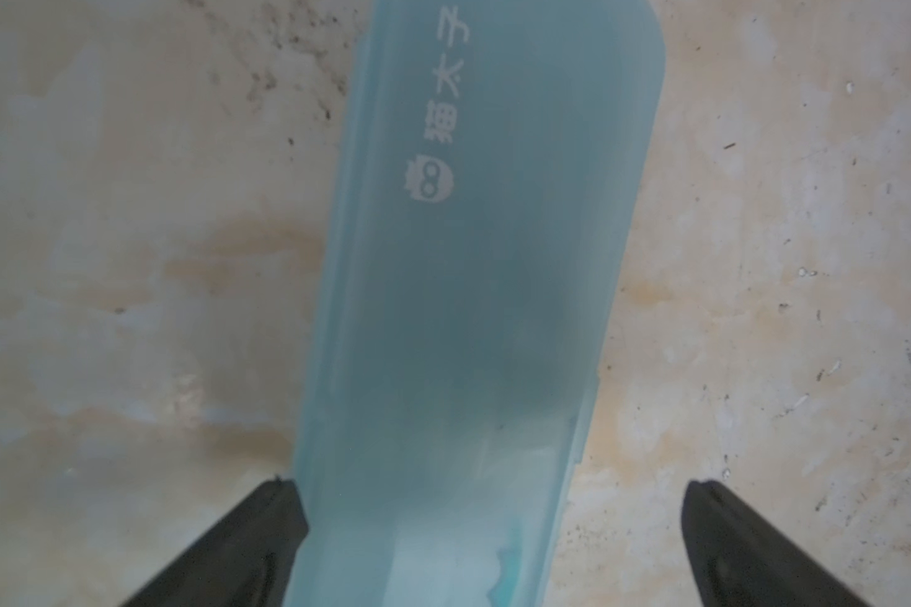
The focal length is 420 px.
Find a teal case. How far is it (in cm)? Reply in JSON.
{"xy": [511, 55], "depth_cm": 10.1}
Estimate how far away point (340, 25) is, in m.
0.094
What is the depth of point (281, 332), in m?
0.100
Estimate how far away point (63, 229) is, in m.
0.085
